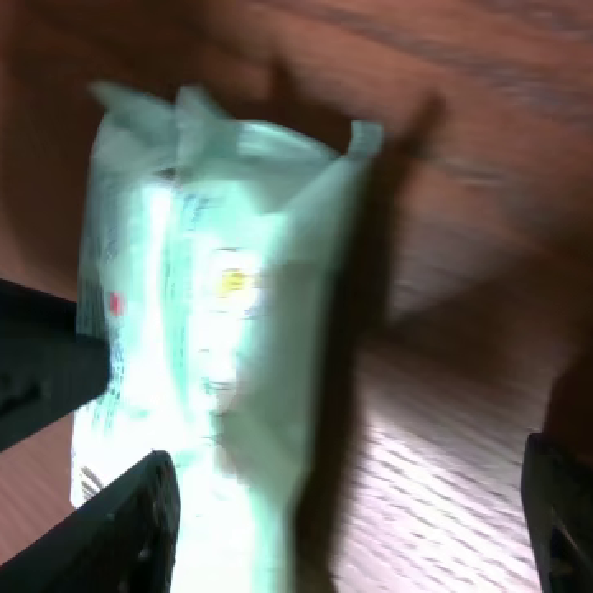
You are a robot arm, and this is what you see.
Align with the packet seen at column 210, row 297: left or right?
Left.
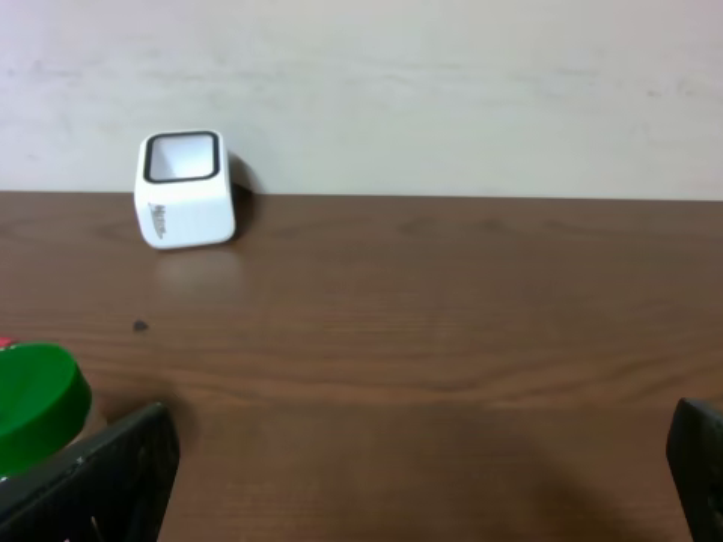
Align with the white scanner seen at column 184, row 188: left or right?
Left.
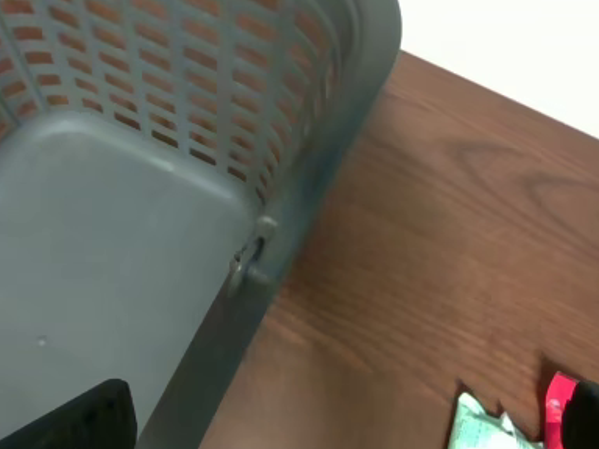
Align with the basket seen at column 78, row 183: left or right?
Left.
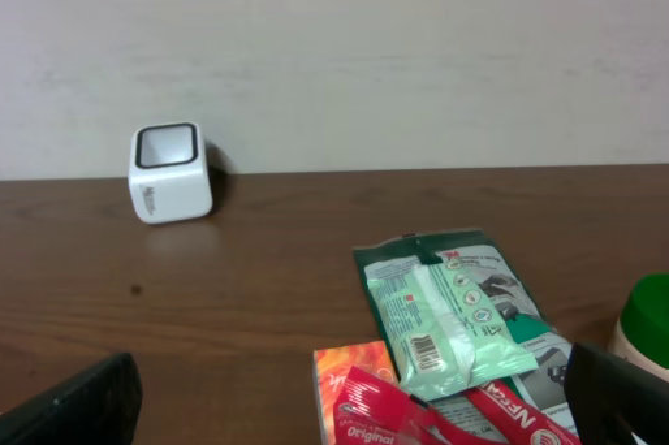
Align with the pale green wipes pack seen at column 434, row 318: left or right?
Right.
